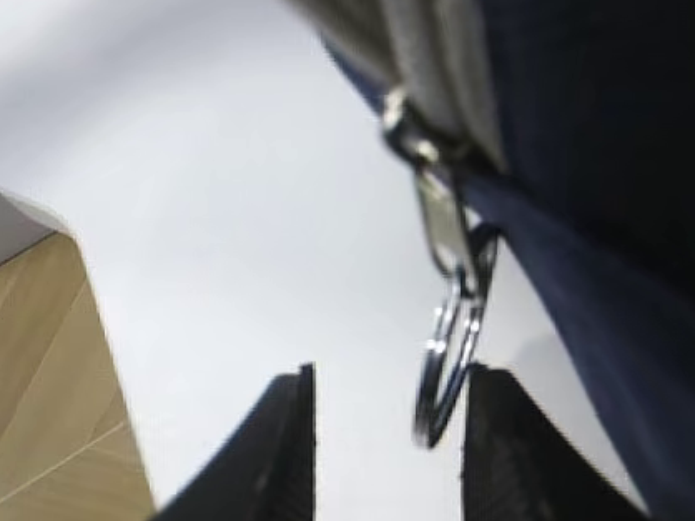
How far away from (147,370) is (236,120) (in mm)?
79

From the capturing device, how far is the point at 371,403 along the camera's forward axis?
0.586 feet

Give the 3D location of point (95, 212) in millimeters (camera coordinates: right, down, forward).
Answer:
(-73, -14, 243)

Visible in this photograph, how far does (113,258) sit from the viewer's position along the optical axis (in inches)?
9.06

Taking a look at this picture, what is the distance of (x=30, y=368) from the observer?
1.288 metres

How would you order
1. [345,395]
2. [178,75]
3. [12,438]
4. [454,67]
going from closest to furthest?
[454,67] → [345,395] → [178,75] → [12,438]

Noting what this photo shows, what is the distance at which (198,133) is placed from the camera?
24.5cm

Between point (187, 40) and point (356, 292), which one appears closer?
point (356, 292)

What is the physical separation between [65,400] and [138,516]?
236 mm

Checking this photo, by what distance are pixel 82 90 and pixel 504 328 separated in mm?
172

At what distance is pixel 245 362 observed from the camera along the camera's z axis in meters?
0.196

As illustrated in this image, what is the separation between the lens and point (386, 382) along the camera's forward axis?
180 mm

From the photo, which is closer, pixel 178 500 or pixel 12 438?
pixel 178 500

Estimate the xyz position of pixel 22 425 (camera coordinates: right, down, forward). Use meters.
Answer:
(-0.474, 0.241, 1.236)

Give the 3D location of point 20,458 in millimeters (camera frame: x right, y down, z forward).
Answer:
(-463, 282, 1202)

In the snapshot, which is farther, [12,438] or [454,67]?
[12,438]

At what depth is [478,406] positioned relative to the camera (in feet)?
0.343

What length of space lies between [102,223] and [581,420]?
147mm

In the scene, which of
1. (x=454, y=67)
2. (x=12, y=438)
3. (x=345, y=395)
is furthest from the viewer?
(x=12, y=438)

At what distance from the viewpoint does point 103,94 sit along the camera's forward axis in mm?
270

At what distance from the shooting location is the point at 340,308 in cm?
19.4

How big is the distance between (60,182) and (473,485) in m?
0.187

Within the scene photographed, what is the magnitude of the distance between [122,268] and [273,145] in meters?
0.053
